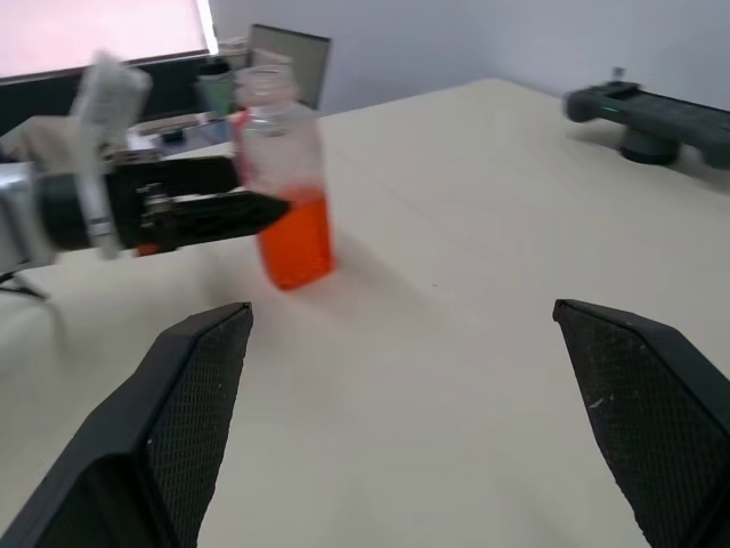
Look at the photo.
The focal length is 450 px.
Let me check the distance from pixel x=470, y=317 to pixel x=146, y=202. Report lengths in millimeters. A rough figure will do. approximately 225 mm
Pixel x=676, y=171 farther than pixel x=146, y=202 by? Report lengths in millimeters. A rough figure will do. approximately 216 mm
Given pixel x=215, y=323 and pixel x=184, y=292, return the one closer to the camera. pixel x=215, y=323
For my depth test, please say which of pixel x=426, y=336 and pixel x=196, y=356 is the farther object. pixel x=426, y=336
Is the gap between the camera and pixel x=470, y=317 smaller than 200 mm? no
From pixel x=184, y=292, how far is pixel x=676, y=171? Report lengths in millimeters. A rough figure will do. approximately 516 mm
